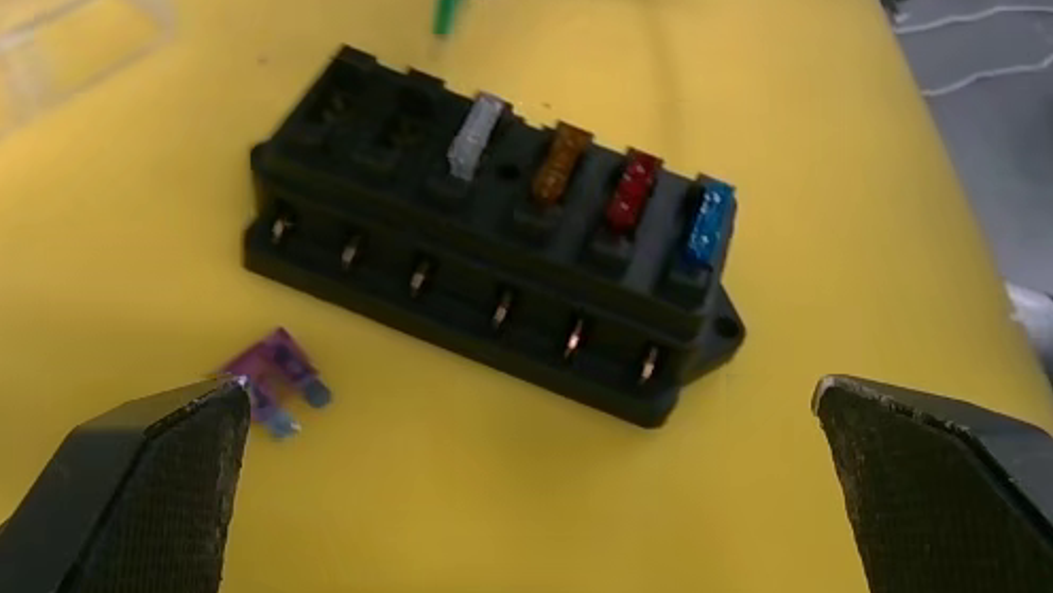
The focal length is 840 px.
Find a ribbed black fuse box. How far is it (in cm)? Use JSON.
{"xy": [542, 253], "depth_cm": 15.8}
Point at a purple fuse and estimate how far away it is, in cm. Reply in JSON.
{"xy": [272, 366], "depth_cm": 16.8}
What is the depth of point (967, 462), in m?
0.074
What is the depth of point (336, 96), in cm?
17.7
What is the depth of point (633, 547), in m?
0.156
